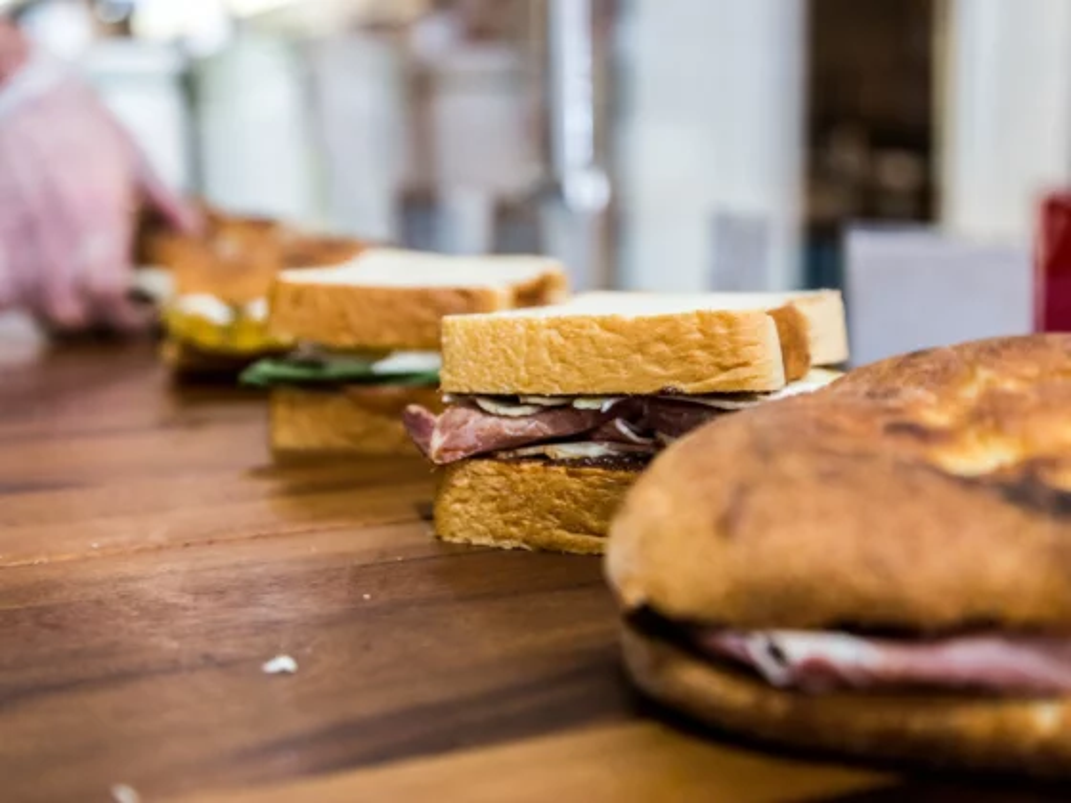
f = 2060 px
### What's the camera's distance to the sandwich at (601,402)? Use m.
0.623 m

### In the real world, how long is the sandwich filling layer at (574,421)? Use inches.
5.1 in

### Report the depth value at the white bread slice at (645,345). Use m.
0.612 m

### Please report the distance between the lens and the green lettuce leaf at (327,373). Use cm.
77.1 cm

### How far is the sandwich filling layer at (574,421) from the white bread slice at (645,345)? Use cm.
3.4 cm

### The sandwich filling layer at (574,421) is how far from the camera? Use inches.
24.7 in

